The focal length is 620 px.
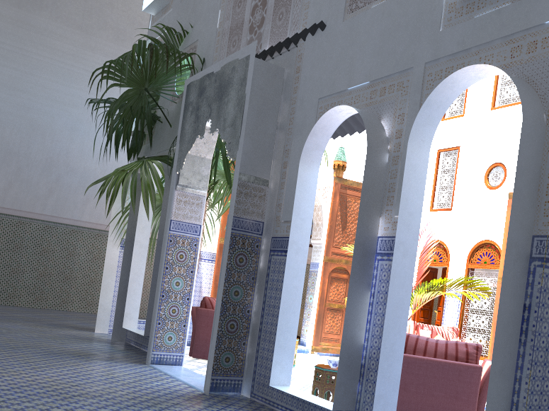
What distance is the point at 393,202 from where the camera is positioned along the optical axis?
3224 mm

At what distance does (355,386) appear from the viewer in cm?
316

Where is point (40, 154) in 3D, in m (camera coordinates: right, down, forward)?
(-3.47, -0.74, 9.55)

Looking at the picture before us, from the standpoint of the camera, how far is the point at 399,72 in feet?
11.1

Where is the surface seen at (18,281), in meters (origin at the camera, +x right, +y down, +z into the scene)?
(-3.77, 1.13, 9.27)

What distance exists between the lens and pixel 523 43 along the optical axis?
2.71 meters

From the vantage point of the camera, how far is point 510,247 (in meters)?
2.38

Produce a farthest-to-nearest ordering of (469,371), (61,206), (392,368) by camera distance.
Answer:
(61,206), (469,371), (392,368)

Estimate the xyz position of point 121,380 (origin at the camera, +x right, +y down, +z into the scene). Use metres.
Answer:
(-1.04, 1.19, 4.14)

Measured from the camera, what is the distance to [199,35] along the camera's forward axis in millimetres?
6091

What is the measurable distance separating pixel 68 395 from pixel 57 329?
3587 mm

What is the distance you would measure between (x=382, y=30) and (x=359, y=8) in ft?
1.11

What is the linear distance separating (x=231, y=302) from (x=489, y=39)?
232 cm

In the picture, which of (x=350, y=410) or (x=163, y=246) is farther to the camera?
(x=163, y=246)

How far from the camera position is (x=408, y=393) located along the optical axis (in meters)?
3.78

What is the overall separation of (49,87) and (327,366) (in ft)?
23.0

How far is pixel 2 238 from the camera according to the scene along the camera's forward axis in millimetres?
9200

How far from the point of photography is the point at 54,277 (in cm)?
952

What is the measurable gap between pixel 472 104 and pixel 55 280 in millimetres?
6777

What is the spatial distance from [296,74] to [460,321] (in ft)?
18.0

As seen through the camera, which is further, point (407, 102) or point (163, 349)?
point (163, 349)

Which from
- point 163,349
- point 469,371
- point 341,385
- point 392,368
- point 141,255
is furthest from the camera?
point 141,255

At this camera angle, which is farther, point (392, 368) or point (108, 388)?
point (108, 388)
